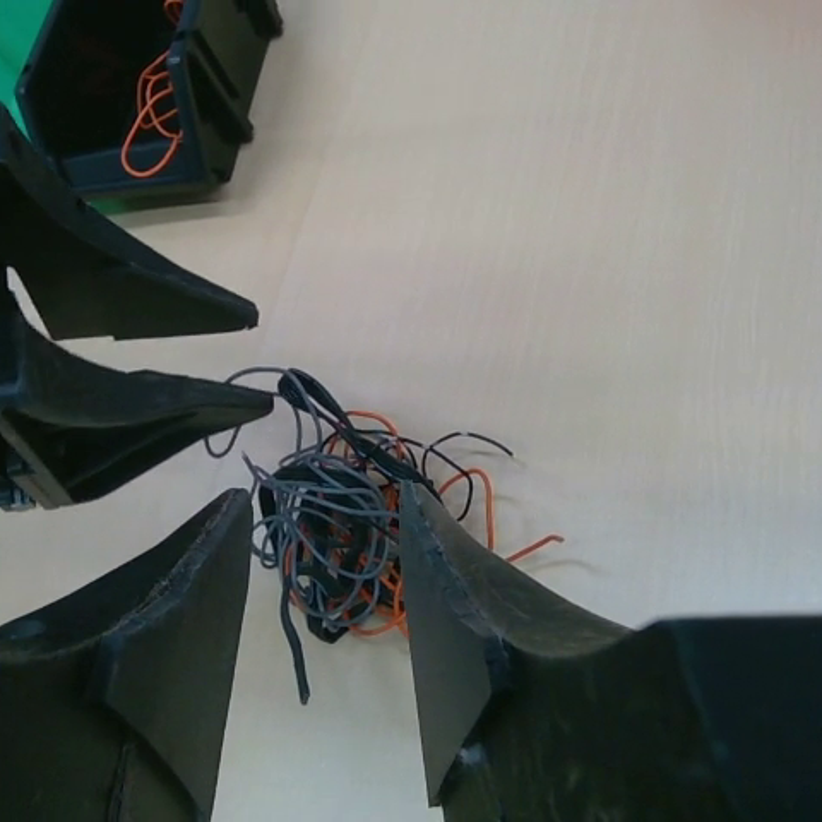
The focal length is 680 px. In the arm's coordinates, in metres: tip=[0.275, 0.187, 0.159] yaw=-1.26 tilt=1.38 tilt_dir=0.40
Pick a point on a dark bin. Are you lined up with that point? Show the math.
Dark bin: at (95, 47)
Going straight down, the gripper lands at: (487, 614)
Error right in the picture ~ -0.197 m
Error up in the picture ~ 0.364 m
Picture right, in the arm's axes = (cos(yaw), sin(yaw)) = (cos(-1.26), sin(-1.26)) = (0.306, -0.952)
Picture up, in the arm's axes = (-sin(yaw), cos(yaw)) = (0.952, 0.306)
Move = error right * picture right + error up * picture up = -0.197 * (0.306, -0.952) + 0.364 * (0.952, 0.306) = (0.286, 0.299) m
New position = tip + move = (0.275, 0.187) + (0.286, 0.299) = (0.561, 0.486) m
Distance to move = sqrt(0.286**2 + 0.299**2) = 0.414 m
Lined up (within 0.02 m)? 0.414 >= 0.02, so no
